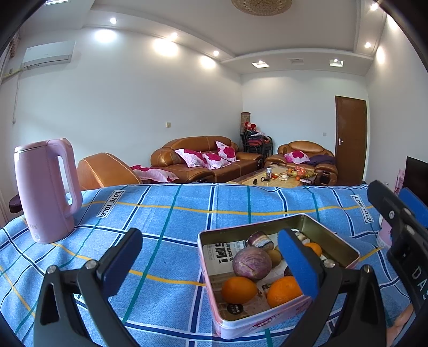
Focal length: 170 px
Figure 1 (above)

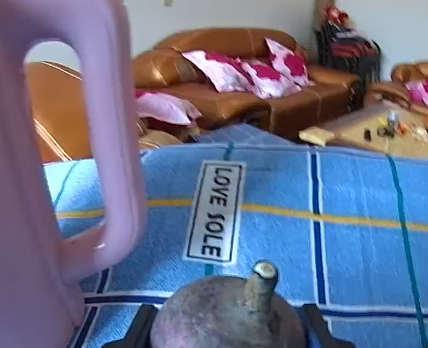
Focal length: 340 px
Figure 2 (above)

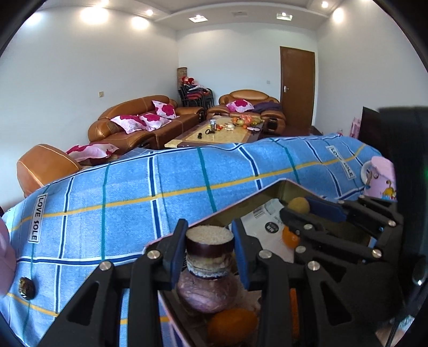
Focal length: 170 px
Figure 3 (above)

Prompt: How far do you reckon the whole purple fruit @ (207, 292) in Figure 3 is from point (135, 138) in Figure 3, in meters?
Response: 1.87

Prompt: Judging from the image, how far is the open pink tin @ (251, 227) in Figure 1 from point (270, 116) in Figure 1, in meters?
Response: 4.34

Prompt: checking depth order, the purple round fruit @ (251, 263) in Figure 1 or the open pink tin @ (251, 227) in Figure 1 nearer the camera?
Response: purple round fruit

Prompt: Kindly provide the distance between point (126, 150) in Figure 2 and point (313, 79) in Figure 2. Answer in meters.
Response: 3.15

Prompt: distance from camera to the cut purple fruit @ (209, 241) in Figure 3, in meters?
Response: 0.10

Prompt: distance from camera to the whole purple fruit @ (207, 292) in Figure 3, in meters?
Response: 0.10

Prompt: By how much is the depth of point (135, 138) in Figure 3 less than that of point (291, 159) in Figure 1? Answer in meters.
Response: 1.30

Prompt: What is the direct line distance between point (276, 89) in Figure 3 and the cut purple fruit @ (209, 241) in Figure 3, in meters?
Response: 4.18

